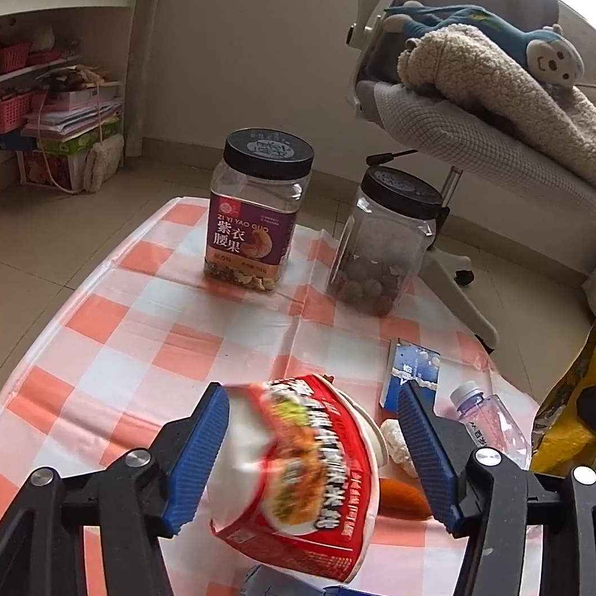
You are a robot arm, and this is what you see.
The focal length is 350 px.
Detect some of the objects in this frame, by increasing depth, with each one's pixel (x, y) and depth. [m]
1. orange carrot: [400, 499]; 0.248 m
2. clear plastic bottle: [487, 420]; 0.291 m
3. plastic jar: [258, 186]; 0.321 m
4. plastic jar: [389, 228]; 0.354 m
5. small blue box: [407, 361]; 0.357 m

